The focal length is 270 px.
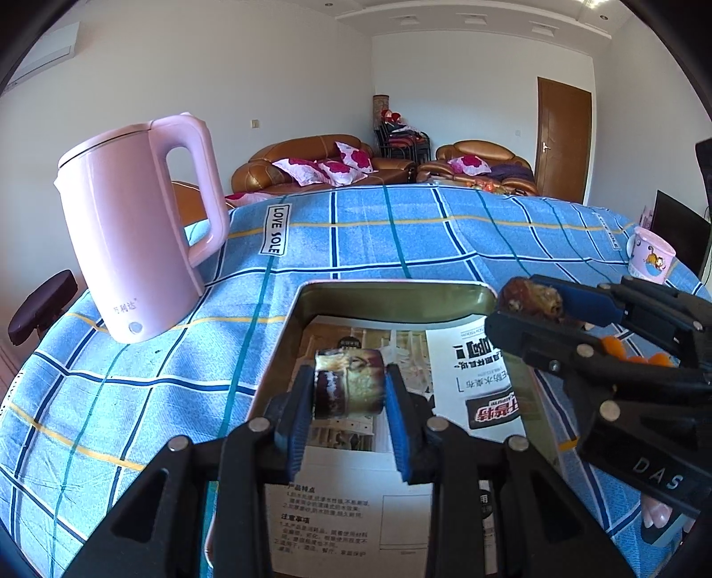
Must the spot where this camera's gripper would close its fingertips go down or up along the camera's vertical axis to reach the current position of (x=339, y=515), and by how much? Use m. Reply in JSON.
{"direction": "down", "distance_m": 0.075}

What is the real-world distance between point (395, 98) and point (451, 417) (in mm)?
4704

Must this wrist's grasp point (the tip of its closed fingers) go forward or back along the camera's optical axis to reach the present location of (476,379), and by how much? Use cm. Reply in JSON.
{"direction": "forward", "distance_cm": 4.0}

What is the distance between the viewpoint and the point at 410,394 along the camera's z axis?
9.5 centimetres

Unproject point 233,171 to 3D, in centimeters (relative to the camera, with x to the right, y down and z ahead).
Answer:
(-105.3, -122.0, 213.8)

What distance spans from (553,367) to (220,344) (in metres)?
0.233

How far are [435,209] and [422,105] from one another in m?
4.228

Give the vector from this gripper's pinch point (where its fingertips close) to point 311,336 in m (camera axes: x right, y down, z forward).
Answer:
(-0.029, -0.008, 0.086)

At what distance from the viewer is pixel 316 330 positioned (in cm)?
22.2

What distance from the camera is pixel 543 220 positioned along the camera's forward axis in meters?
0.354

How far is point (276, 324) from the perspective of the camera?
0.237 m

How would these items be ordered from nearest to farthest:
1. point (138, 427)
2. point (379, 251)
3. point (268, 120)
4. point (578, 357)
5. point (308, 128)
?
point (578, 357) < point (138, 427) < point (379, 251) < point (268, 120) < point (308, 128)

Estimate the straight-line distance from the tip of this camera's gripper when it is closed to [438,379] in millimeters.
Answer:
82

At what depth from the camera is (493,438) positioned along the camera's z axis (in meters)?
0.134

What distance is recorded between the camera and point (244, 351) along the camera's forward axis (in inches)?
8.28

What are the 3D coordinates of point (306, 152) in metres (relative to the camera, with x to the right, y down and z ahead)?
(-0.417, -1.530, 2.424)

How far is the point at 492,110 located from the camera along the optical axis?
277.4 centimetres

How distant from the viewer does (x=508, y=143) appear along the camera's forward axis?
2.936 metres

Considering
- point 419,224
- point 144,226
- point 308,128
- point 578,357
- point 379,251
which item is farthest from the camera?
point 308,128

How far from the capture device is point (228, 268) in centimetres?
31.8

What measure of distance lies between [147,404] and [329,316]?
0.170m

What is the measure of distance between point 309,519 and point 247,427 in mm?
81

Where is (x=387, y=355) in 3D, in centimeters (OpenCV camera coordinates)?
(3.0, 3.9, 20.1)

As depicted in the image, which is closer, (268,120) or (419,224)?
(419,224)

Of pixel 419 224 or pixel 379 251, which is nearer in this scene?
pixel 379 251

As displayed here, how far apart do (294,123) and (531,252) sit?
303.2 centimetres

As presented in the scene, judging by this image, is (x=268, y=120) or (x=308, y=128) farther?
(x=308, y=128)
